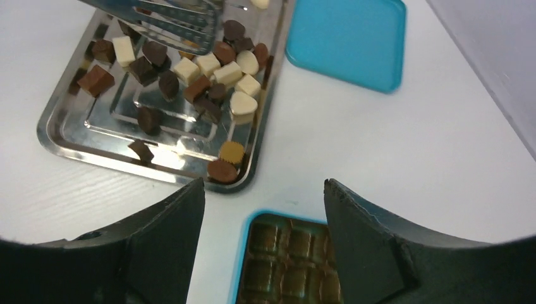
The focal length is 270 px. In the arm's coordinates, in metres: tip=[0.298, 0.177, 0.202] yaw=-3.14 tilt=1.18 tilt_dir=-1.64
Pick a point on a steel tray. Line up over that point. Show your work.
Steel tray: pixel (88, 129)
Where the gripper would land: (236, 211)
Gap right in the image ≈ -0.183 m
Gap up in the image ≈ 0.093 m
Image right, in the arm's axes = (cos(yaw), sin(yaw)) = (cos(-3.14), sin(-3.14)) = (-1.000, -0.002)
Image up, in the arm's axes = (-sin(yaw), cos(yaw)) = (0.002, -1.000)
Move = gap right * image right + gap up * image up = -0.183 * (-1.000, -0.002) + 0.093 * (0.002, -1.000) = (0.183, -0.093) m
Target = tip + move = (0.298, 0.177) + (0.183, -0.093) = (0.481, 0.084) m
Distance to move = sqrt(0.183^2 + (-0.093)^2) = 0.205 m
Lined up to begin with (within 0.02 m)? 0.205 >= 0.02, so no
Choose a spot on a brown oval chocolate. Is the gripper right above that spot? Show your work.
Brown oval chocolate: pixel (220, 169)
Where the gripper would land: (236, 211)
Gap right in the image ≈ -0.022 m
Gap up in the image ≈ 0.047 m
Image right, in the arm's axes = (cos(yaw), sin(yaw)) = (cos(-3.14), sin(-3.14)) = (-1.000, -0.002)
Image up, in the arm's axes = (-sin(yaw), cos(yaw)) = (0.002, -1.000)
Move = gap right * image right + gap up * image up = -0.022 * (-1.000, -0.002) + 0.047 * (0.002, -1.000) = (0.022, -0.047) m
Target = tip + move = (0.298, 0.177) + (0.022, -0.047) = (0.320, 0.130) m
Distance to move = sqrt(0.022^2 + (-0.047)^2) = 0.052 m
Lined up (within 0.02 m)? 0.052 >= 0.02, so no
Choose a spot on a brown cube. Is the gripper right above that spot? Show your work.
Brown cube: pixel (97, 82)
Where the gripper would land: (236, 211)
Gap right in the image ≈ -0.177 m
Gap up in the image ≈ 0.149 m
Image right, in the arm's axes = (cos(yaw), sin(yaw)) = (cos(-3.14), sin(-3.14)) = (-1.000, -0.002)
Image up, in the arm's axes = (-sin(yaw), cos(yaw)) = (0.002, -1.000)
Move = gap right * image right + gap up * image up = -0.177 * (-1.000, -0.002) + 0.149 * (0.002, -1.000) = (0.177, -0.149) m
Target = tip + move = (0.298, 0.177) + (0.177, -0.149) = (0.475, 0.028) m
Distance to move = sqrt(0.177^2 + (-0.149)^2) = 0.231 m
Lined up (within 0.02 m)? 0.231 >= 0.02, so no
